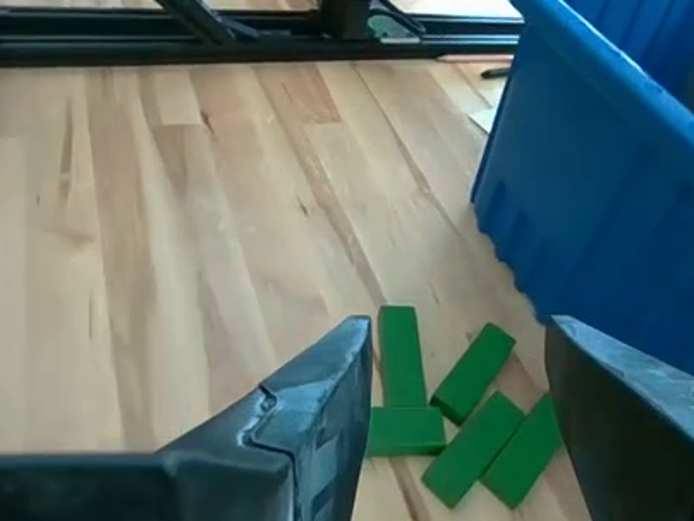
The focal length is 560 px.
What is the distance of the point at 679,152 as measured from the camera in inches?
8.75

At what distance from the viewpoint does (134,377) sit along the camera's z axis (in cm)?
33.7

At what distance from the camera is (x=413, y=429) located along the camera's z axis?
1.071ft

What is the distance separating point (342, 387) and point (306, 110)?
1.592ft

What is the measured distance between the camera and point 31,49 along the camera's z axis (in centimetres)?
50.7

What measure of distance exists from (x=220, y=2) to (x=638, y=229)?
0.552m

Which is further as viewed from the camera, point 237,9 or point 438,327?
point 237,9

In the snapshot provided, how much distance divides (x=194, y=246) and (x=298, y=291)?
0.081 meters

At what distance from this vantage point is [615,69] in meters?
0.247

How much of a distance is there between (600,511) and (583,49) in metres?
0.244

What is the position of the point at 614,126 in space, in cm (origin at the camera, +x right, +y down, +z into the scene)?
(13.6, -6.8, 26.7)

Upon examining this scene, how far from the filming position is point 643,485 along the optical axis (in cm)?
6.7

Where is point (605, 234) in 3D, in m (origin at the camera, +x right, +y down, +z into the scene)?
(0.146, -0.014, 0.298)

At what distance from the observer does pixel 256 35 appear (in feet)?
1.856

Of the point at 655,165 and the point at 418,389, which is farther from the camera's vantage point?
the point at 418,389

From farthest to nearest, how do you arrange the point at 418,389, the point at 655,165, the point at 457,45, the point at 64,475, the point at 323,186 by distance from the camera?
the point at 457,45 → the point at 323,186 → the point at 418,389 → the point at 655,165 → the point at 64,475

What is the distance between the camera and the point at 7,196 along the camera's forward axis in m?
0.413

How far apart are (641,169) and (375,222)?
0.227 m

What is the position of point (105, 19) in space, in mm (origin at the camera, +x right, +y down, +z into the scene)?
(-230, -232, 551)

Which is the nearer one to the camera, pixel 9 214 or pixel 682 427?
pixel 682 427

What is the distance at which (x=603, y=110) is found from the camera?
0.270m

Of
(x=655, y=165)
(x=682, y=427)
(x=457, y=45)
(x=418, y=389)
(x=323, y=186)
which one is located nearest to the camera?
(x=682, y=427)

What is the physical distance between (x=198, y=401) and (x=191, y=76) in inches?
13.32
